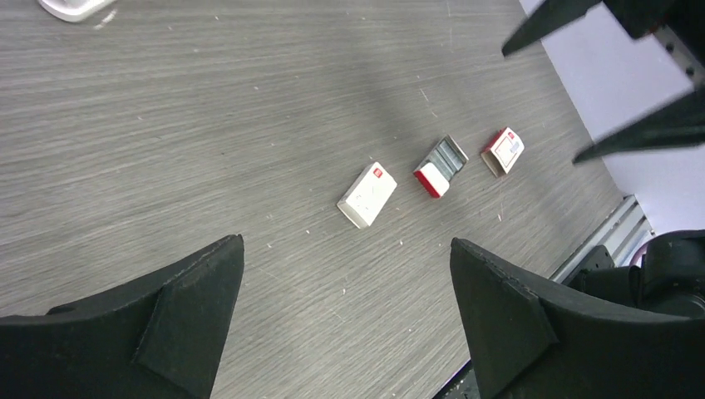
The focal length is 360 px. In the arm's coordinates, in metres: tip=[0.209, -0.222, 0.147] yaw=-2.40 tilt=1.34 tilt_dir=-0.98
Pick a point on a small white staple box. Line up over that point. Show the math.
Small white staple box: at (361, 204)
Going straight down, the gripper lands at: (252, 293)
Error right in the picture ≈ 0.079 m
Error up in the picture ≈ 0.079 m
Picture right, in the arm's axes = (cos(yaw), sin(yaw)) = (cos(-2.40), sin(-2.40)) = (-0.737, -0.675)
Picture up, in the arm's axes = (-sin(yaw), cos(yaw)) = (0.675, -0.737)
Move = error right * picture right + error up * picture up = 0.079 * (-0.737, -0.675) + 0.079 * (0.675, -0.737) = (-0.005, -0.112) m
New position = tip + move = (0.209, -0.222) + (-0.005, -0.112) = (0.204, -0.334) m
Distance to move = sqrt((-0.005)^2 + (-0.112)^2) = 0.112 m
Lined up before the move (within 0.02 m)? 0.112 >= 0.02, so no
